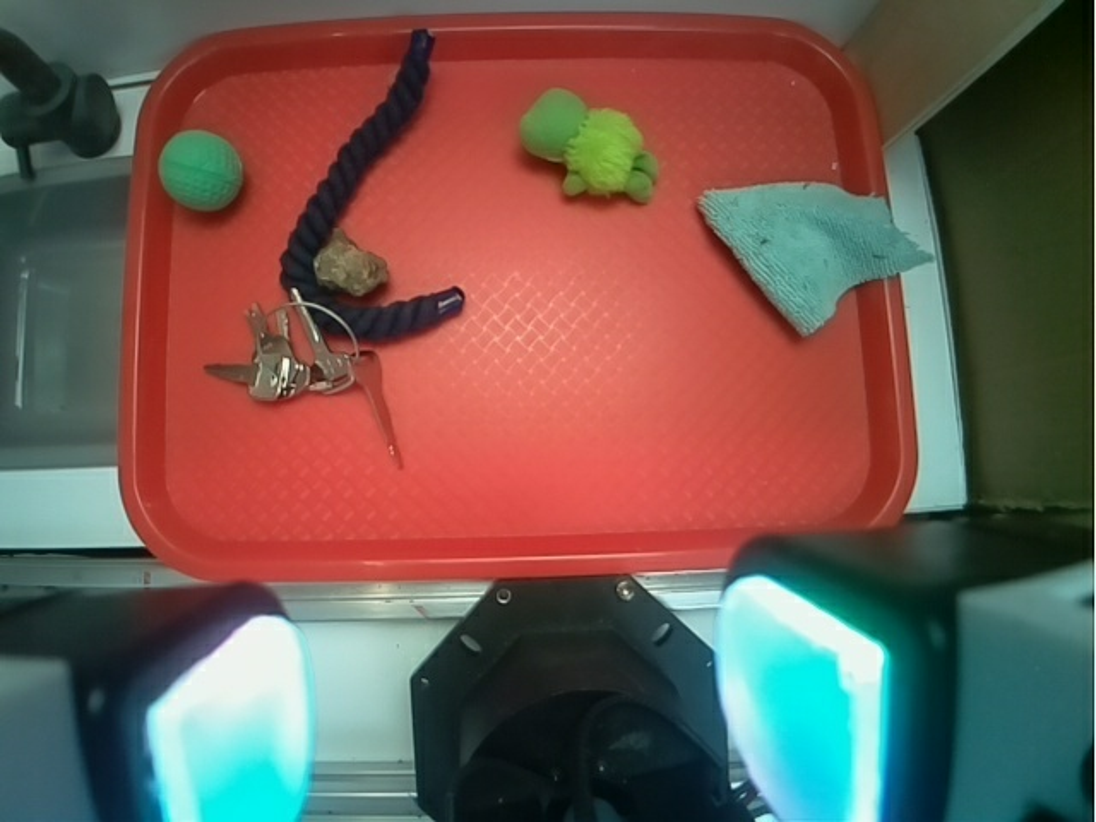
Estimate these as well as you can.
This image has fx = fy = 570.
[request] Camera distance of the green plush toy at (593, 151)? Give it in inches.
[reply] The camera is 11.1 in from the green plush toy at (593, 151).
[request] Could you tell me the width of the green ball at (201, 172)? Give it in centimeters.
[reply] 4.4 cm wide.
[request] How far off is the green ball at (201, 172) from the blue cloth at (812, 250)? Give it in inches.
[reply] About 12.7 in.
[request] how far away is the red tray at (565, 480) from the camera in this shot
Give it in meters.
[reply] Depth: 0.299 m.
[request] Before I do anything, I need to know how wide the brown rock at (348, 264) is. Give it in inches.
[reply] Maybe 1.3 in.
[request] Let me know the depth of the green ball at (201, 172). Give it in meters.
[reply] Approximately 0.281 m.
